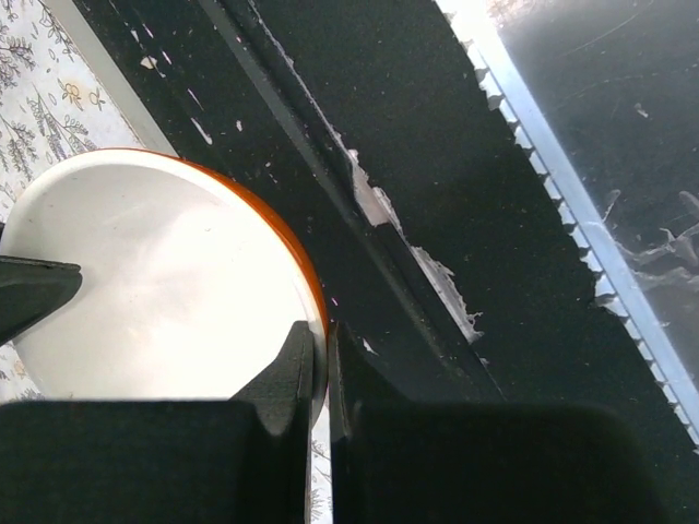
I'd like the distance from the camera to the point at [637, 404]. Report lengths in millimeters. About 194 millimeters.
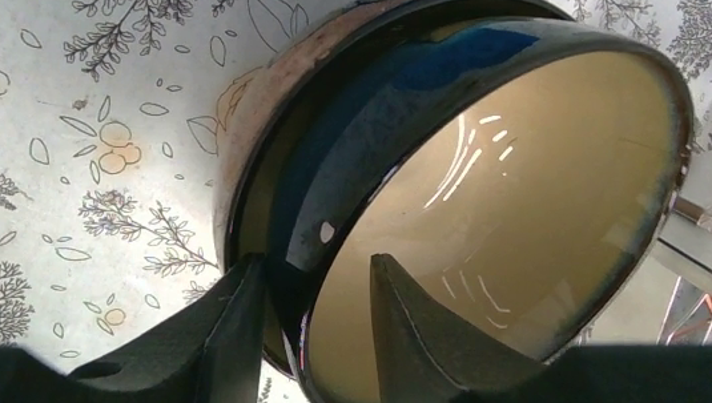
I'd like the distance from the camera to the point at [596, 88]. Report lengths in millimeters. About 154 millimeters.
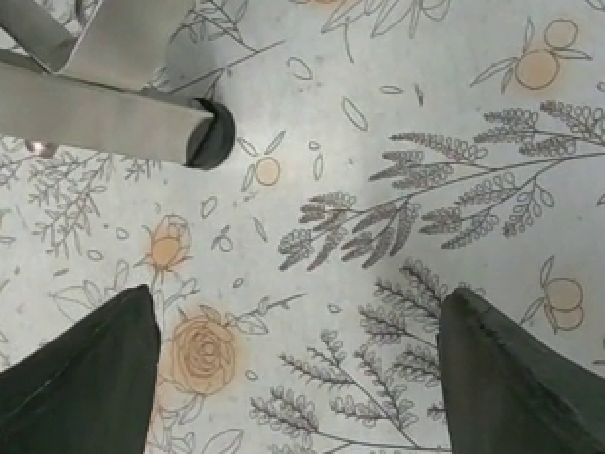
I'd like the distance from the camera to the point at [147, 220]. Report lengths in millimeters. About 295 millimeters.
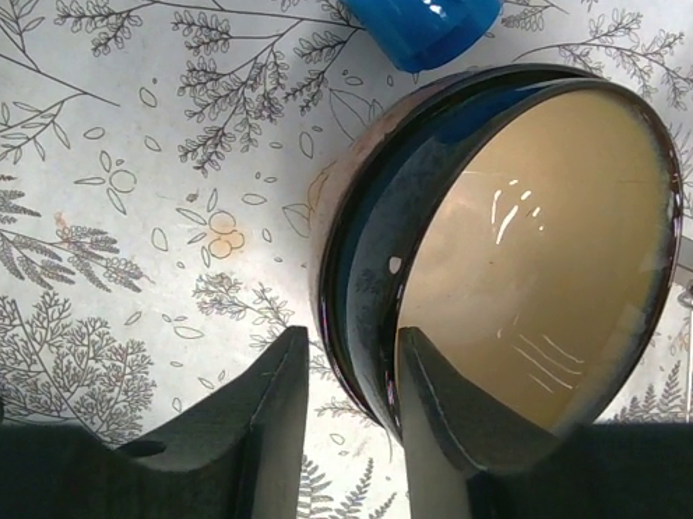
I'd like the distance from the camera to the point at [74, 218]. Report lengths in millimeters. About 204 millimeters.
